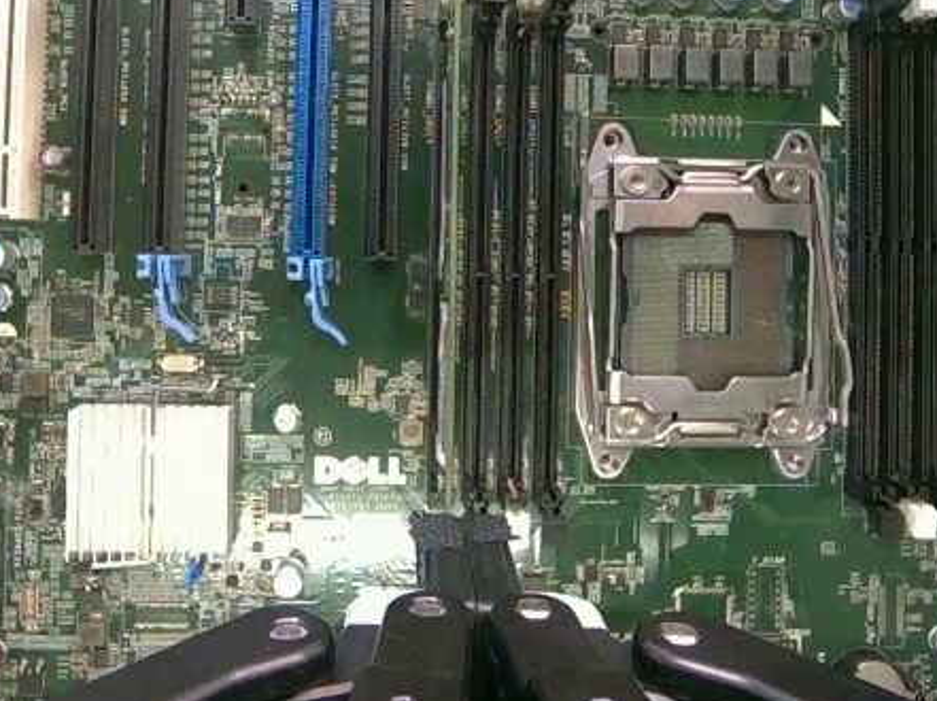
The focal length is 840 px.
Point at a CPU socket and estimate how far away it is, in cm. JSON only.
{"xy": [708, 347], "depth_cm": 24.4}
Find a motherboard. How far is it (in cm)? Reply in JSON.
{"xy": [453, 158], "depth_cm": 24.1}
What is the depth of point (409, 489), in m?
0.24
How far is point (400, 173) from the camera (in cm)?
24.4
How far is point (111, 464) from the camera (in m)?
0.23
